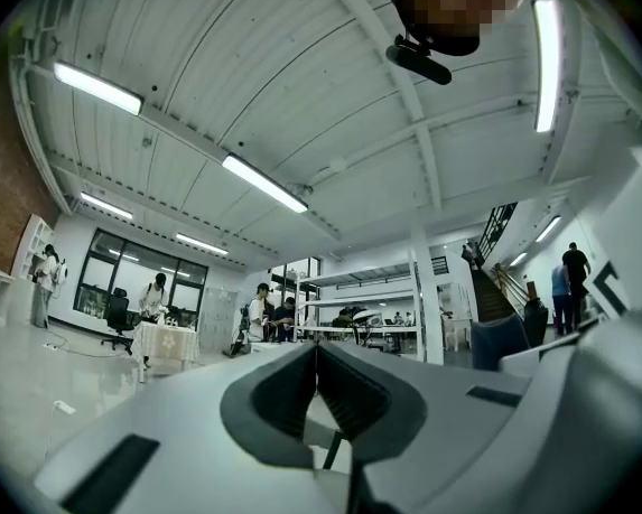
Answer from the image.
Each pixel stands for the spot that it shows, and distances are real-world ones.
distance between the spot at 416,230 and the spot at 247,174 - 8.4 feet
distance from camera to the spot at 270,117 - 4.4 feet
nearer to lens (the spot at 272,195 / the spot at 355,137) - the spot at 355,137
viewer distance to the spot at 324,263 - 23.4 feet
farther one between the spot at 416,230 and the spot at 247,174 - the spot at 416,230
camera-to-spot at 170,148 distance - 4.7 feet
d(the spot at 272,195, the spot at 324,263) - 17.5 feet
